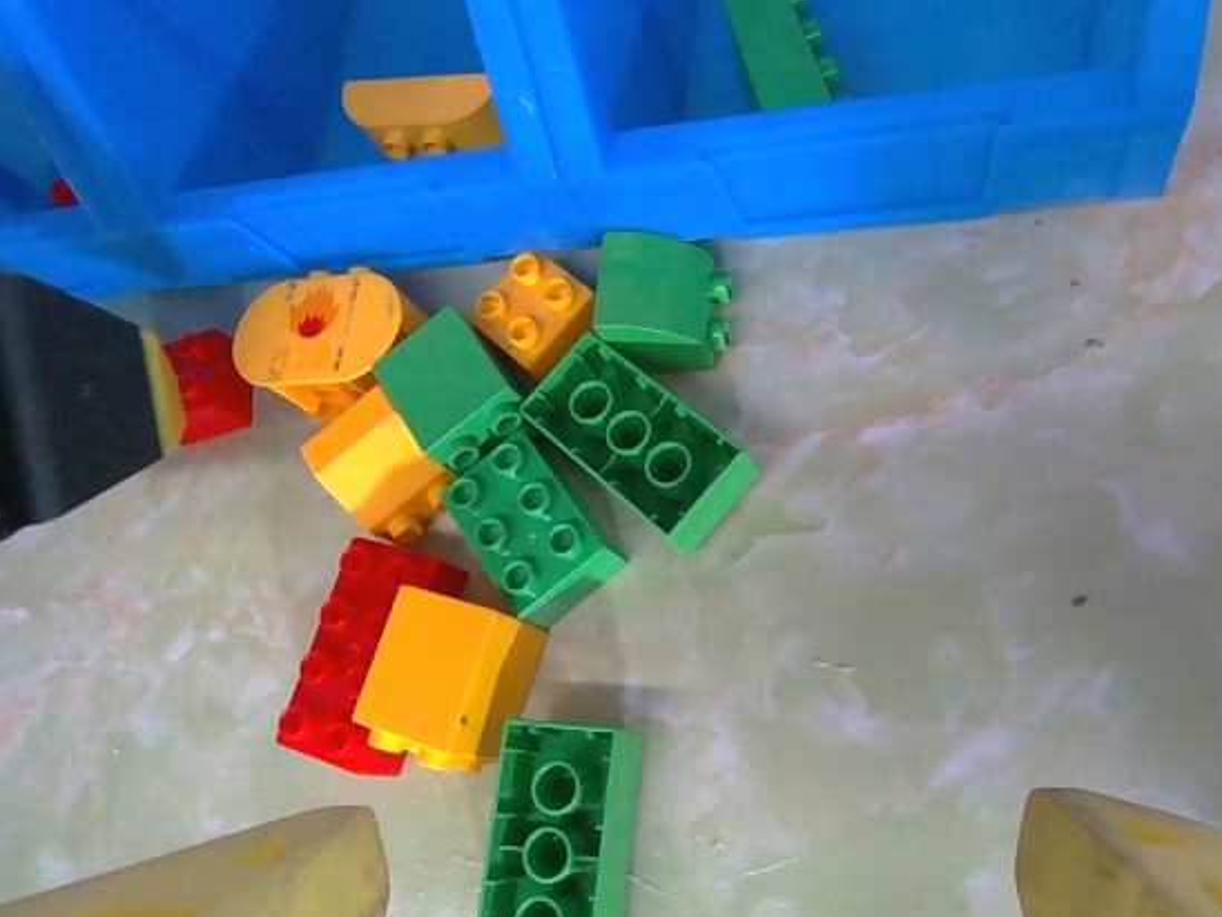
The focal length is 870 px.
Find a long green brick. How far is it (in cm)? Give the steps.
Pixel: (674, 467)
Edges: (605, 481), (676, 398)
Apparent span = √((676 − 605)² + (481 − 398)²) = 109 px
Actual span ≈ 3.1 cm
Depth = focal length × actual span ÷ apparent span = 870 × 3.1 ÷ 109 = 24.7 cm
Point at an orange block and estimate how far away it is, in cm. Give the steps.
Pixel: (451, 668)
Edges: (419, 761), (476, 606)
Apparent span = √((476 − 419)² + (761 − 606)²) = 165 px
Actual span ≈ 4.2 cm
Depth = focal length × actual span ÷ apparent span = 870 × 4.2 ÷ 165 = 22.1 cm
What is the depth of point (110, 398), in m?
0.222
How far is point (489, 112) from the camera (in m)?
0.285
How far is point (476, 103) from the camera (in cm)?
28.2
